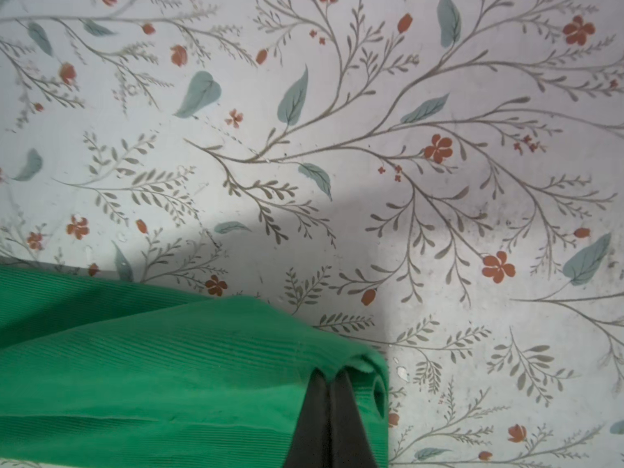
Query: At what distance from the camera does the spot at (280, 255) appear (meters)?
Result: 0.181 meters or so.
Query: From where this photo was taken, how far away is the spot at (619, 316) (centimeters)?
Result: 15.1 centimeters.
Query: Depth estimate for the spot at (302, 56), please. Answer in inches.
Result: The spot at (302, 56) sits about 6.4 inches away.
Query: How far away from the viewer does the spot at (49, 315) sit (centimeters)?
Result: Around 20.7 centimeters.
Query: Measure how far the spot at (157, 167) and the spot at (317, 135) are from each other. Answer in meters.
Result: About 0.107 meters apart.
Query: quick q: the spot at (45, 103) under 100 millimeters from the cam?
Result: No.
